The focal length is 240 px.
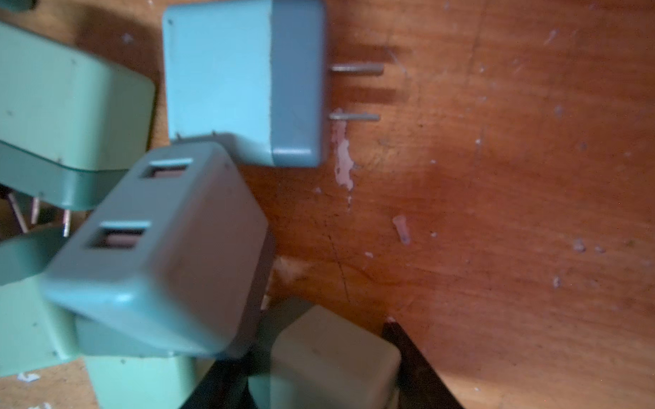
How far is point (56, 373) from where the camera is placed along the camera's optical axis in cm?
11.8

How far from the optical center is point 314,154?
0.068m

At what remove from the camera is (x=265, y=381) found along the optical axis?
71 mm

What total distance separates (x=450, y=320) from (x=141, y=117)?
14.0 centimetres

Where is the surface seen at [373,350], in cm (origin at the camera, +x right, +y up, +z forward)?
(1.3, -4.0, 7.1)

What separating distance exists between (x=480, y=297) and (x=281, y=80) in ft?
0.338

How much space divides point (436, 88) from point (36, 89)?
127mm

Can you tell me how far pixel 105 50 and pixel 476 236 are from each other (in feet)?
0.518

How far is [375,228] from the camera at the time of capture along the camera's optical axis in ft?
0.311

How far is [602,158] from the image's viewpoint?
8.6cm

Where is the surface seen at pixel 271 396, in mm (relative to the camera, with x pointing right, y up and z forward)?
(-16, -52, 70)

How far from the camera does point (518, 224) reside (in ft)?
0.299

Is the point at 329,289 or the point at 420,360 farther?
the point at 329,289

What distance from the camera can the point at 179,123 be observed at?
0.067 m

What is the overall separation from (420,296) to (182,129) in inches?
3.97

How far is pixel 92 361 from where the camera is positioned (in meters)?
0.083

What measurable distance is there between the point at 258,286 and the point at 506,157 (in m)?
0.095

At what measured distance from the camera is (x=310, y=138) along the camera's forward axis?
2.61 inches

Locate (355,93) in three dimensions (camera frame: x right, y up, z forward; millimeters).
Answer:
(10, 37, 87)

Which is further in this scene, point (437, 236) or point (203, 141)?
point (437, 236)
